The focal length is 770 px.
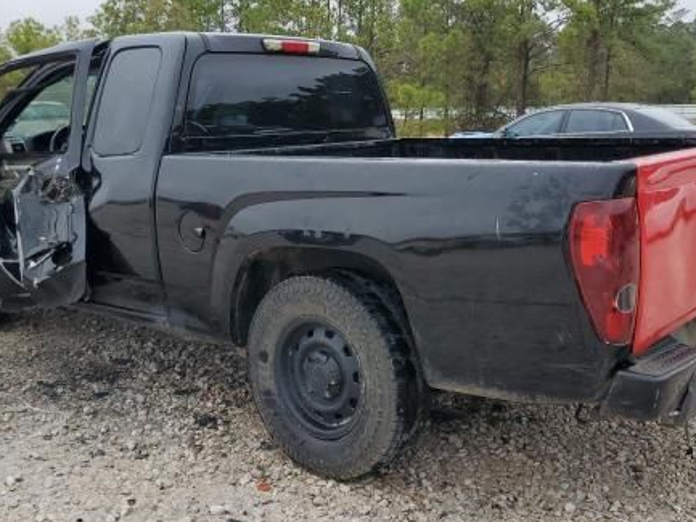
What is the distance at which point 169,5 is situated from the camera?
29585mm

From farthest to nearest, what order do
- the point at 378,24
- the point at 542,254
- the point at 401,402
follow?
the point at 378,24 > the point at 401,402 > the point at 542,254

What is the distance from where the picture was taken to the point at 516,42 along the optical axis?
2825 cm

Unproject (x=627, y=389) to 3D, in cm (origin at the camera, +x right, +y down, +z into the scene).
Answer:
(90, 41, 245)

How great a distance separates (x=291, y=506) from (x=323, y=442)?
11.4 inches

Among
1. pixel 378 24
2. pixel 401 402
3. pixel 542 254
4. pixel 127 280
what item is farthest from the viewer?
pixel 378 24

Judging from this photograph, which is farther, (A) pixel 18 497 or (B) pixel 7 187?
(B) pixel 7 187

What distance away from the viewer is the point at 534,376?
2.59 meters

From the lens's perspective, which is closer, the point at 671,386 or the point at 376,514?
the point at 671,386

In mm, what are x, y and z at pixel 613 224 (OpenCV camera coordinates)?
(807, -113, 2327)

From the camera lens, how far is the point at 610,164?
2.34 metres

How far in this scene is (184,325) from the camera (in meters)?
3.71

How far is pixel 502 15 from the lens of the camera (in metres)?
27.7

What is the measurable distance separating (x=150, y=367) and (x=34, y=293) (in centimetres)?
85

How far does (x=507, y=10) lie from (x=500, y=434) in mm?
26545

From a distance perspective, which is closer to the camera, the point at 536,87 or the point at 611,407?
the point at 611,407

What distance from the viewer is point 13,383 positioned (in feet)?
14.3

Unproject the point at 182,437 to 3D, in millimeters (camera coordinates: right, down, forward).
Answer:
(-794, 848, 3692)

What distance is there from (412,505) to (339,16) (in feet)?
84.5

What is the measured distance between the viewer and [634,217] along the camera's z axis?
2350 mm

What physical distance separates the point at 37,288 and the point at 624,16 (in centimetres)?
2771

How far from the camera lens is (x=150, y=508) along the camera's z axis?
3.07m

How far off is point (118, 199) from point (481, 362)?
2052mm
